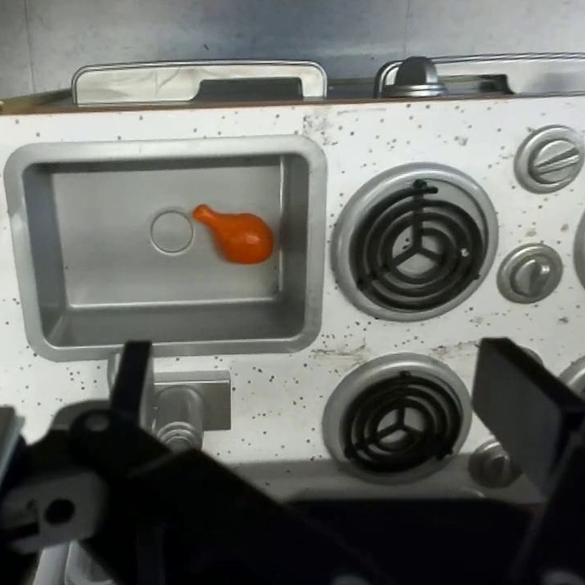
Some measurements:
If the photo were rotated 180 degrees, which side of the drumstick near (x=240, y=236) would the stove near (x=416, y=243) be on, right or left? Left
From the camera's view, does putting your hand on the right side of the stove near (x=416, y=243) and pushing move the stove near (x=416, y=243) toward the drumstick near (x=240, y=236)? Yes
